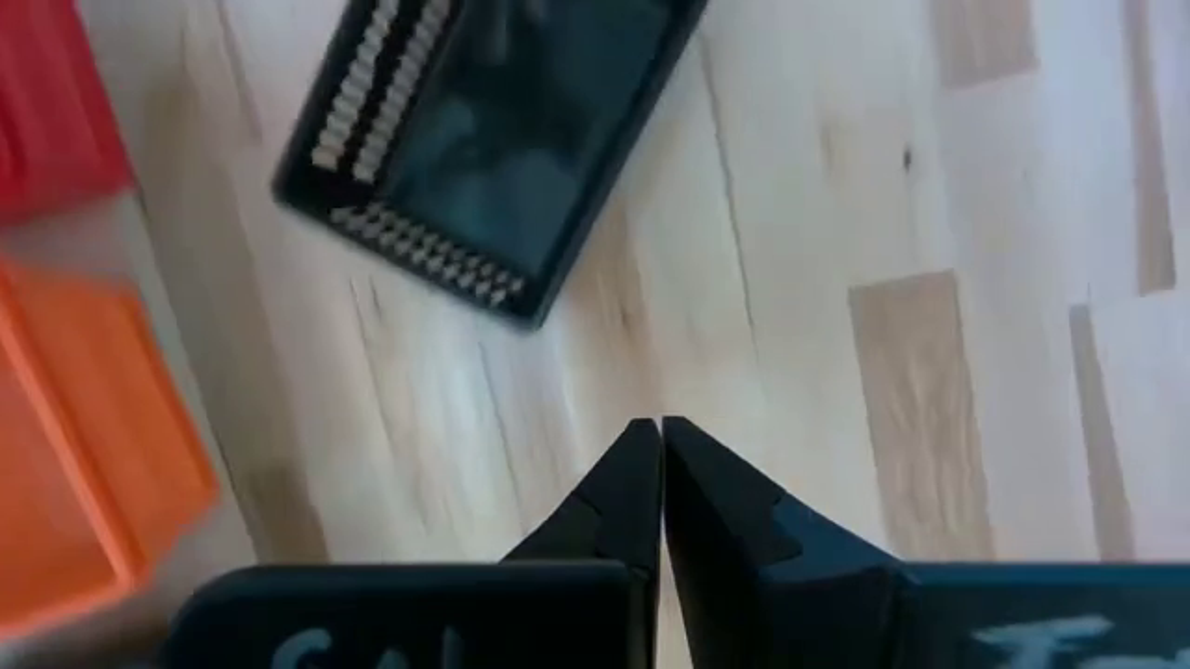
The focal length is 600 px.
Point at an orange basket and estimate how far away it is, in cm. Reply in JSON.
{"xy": [108, 484], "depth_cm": 18.1}
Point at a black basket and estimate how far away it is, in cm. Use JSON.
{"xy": [480, 103], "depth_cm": 26.4}
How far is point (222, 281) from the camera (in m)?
0.283
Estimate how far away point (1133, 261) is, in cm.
25.2
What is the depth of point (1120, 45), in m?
0.243
